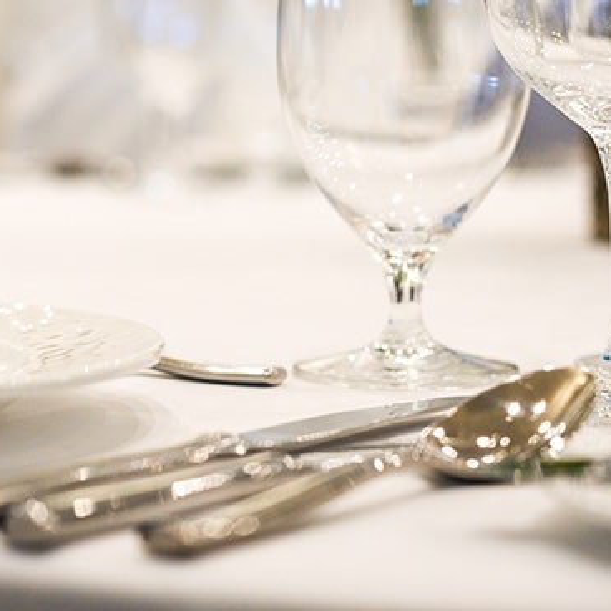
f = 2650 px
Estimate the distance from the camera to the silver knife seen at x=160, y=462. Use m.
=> 0.699
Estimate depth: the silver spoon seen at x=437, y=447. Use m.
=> 0.732
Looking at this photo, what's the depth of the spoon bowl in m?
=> 0.743
